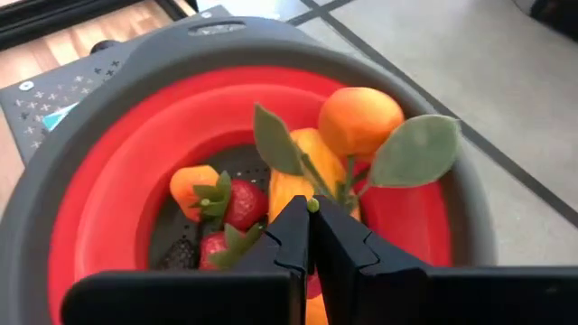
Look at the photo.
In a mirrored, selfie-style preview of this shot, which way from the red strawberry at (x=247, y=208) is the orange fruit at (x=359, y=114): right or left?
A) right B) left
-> B
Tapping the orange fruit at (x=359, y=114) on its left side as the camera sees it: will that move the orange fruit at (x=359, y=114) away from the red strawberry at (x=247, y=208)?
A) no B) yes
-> B
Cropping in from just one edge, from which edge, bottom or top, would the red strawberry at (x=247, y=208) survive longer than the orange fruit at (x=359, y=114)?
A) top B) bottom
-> A
